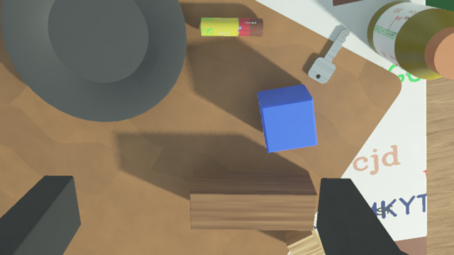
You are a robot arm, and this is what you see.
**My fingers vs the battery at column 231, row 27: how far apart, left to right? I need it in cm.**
Right 1.0cm.

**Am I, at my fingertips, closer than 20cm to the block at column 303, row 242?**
Nope.

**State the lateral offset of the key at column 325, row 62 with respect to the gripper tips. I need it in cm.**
Right 9.1cm.

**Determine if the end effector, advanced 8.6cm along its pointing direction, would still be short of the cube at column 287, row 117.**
Yep.

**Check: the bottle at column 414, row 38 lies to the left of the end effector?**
Nope.

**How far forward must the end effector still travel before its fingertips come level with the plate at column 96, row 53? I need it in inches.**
9.0in.

